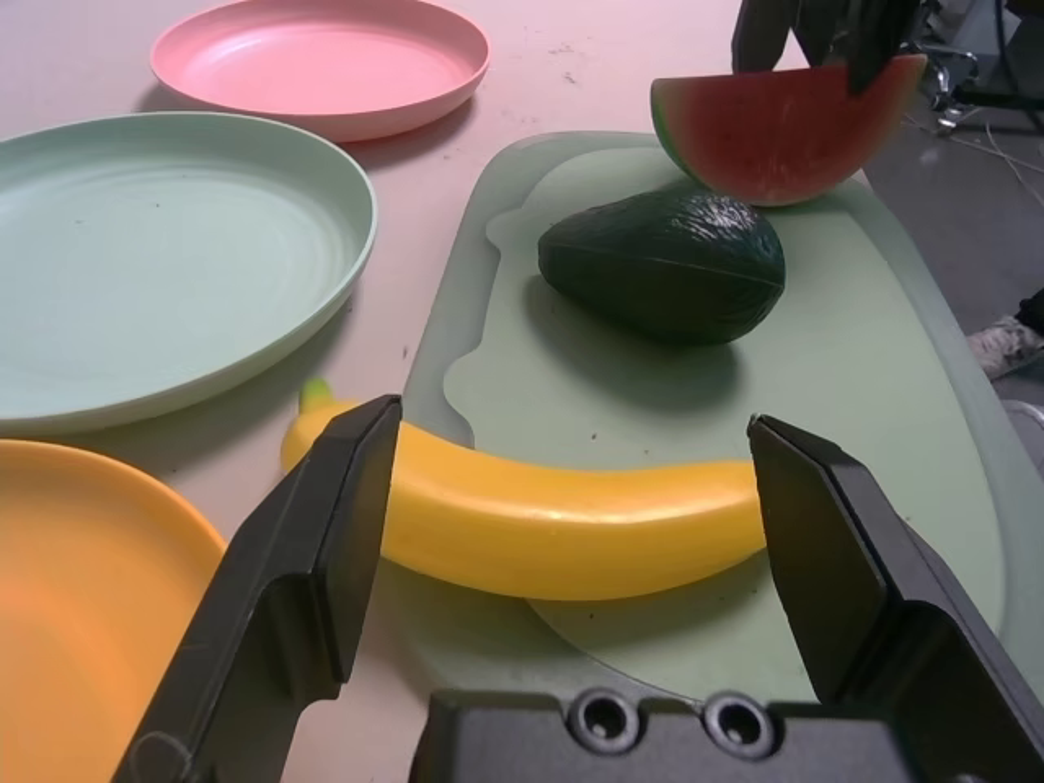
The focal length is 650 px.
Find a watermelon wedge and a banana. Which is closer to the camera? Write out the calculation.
Watermelon wedge: pixel (774, 137), depth ≈ 29.9 cm
Banana: pixel (477, 521), depth ≈ 15.2 cm
Comparison: 15.2 < 29.9
Answer: banana
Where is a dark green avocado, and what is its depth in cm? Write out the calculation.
Position in the image: (679, 265)
Opposite edges: (635, 330), (692, 184)
Size in the image = √((692 − 635)² + (330 − 184)²) = 157 px
Real size ≈ 5.3 cm
Depth = focal length × real size ÷ size in the image = 650 × 5.3 ÷ 157 = 21.9 cm
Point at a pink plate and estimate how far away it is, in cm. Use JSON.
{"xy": [343, 69], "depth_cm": 40.3}
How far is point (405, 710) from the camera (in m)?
0.154
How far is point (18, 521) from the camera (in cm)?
17.5
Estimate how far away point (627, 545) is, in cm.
15.5
